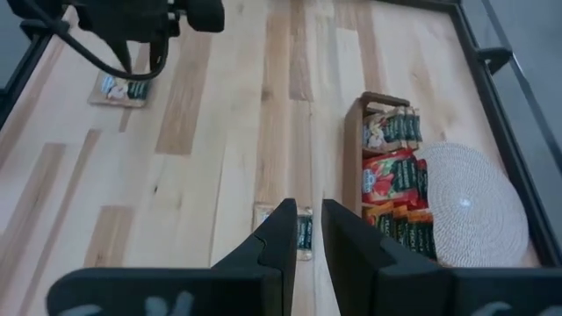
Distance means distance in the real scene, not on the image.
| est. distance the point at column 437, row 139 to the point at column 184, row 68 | 0.416 m |
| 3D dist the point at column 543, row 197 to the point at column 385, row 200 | 0.280 m |
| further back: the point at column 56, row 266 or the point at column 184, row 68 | The point at column 184, row 68 |
